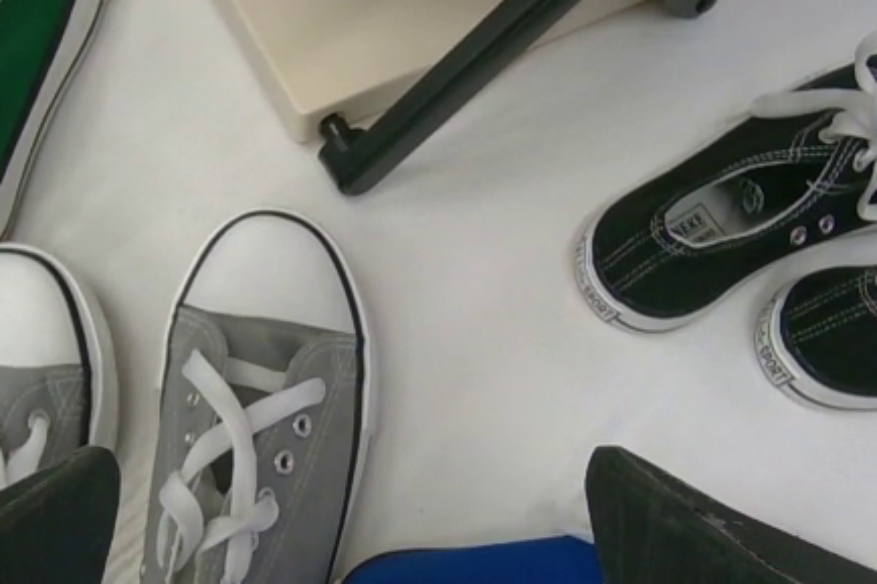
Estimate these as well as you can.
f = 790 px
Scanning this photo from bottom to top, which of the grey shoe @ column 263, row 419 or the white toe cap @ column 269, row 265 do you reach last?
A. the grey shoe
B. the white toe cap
B
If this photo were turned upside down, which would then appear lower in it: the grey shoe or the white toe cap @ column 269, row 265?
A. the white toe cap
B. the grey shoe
A
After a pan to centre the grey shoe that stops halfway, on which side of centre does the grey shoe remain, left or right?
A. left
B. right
A
